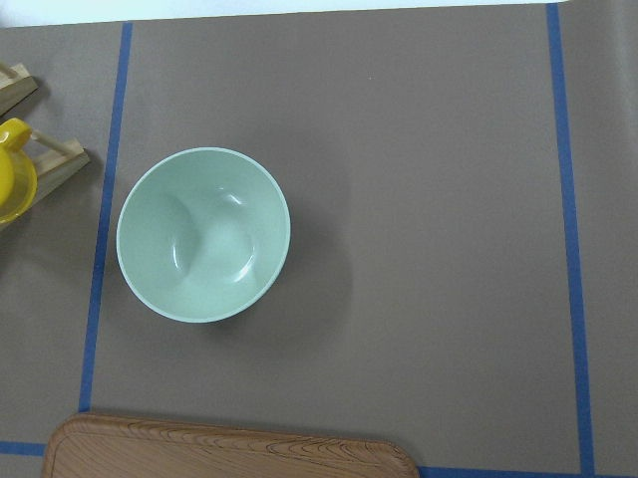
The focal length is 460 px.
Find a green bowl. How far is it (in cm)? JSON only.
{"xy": [202, 239], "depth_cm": 39.7}
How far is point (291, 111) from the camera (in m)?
0.42
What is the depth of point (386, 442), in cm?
35.6
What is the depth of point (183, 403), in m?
0.38
